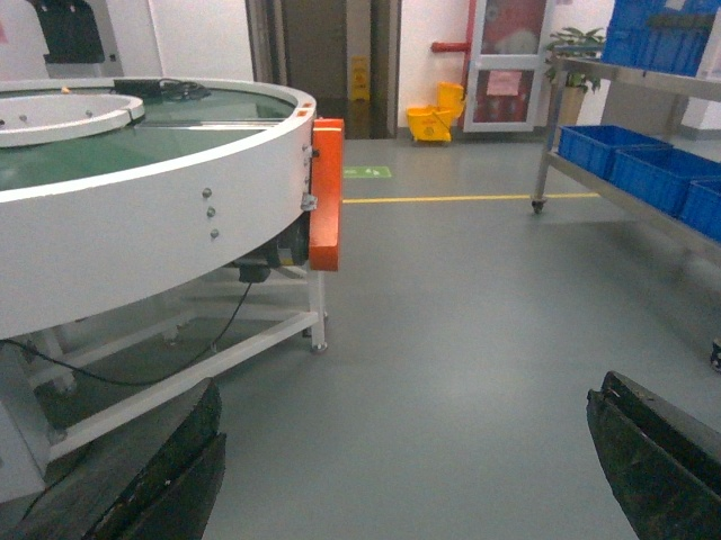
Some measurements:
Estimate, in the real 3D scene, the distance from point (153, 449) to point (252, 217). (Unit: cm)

Around 101.1 cm, point to point.

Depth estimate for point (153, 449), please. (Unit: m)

Approximately 0.073 m.

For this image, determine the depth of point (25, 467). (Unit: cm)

98.1 cm, roughly.

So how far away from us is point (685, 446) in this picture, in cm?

Looks like 7.5 cm.

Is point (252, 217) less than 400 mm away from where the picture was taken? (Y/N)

N

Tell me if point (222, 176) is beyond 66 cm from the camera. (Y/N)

Y

